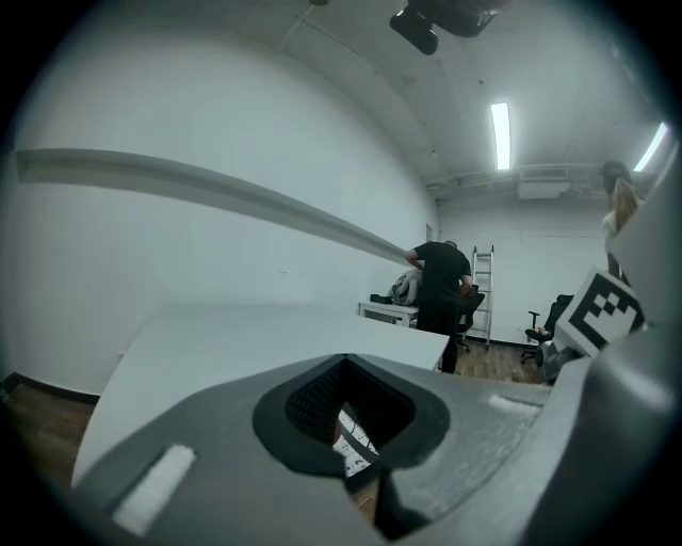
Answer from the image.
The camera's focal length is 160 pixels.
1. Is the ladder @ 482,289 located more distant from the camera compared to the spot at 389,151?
Yes
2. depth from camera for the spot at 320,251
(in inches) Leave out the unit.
50.3
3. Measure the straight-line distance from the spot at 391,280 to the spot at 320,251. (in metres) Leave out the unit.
1.164
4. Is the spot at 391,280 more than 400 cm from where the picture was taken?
No
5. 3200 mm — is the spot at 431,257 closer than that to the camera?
Yes
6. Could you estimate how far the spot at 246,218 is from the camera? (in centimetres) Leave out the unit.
89.1
